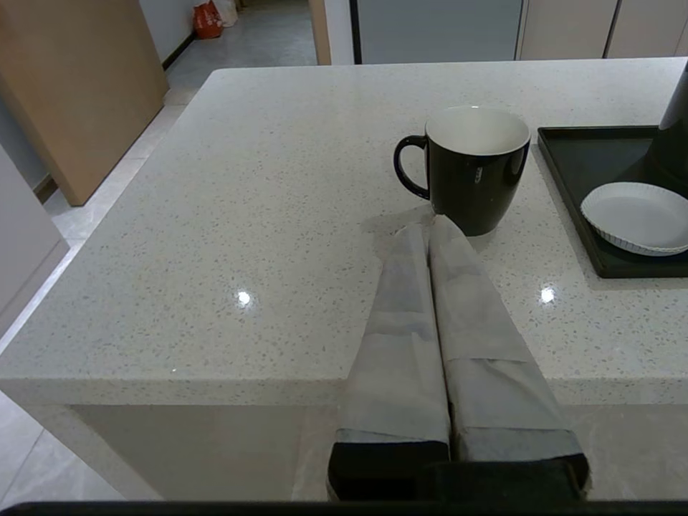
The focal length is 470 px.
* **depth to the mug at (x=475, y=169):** 0.38 m
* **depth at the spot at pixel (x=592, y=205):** 0.45 m
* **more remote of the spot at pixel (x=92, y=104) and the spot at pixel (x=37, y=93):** the spot at pixel (x=92, y=104)
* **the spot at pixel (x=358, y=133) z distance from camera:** 0.62 m
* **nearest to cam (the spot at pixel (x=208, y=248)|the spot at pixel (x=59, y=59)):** the spot at pixel (x=208, y=248)
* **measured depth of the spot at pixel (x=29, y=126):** 1.92 m
